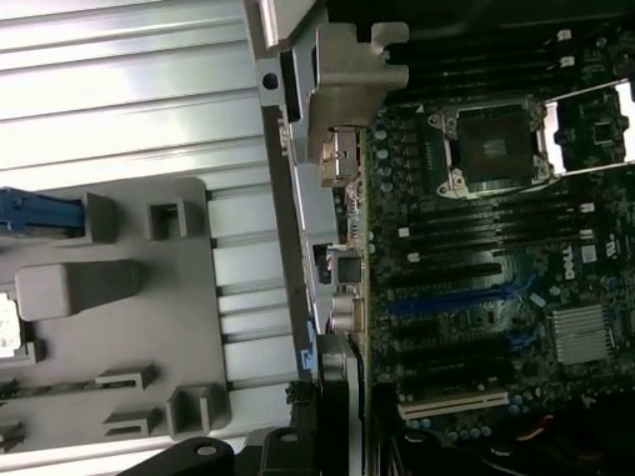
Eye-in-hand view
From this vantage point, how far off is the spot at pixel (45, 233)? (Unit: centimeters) 31.9 cm
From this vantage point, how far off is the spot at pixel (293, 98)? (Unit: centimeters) 25.7 cm
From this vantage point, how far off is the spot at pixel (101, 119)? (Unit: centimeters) 40.4 cm
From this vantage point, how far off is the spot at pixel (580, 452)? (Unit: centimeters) 32.8 cm
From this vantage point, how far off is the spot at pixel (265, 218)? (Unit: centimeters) 40.7 cm
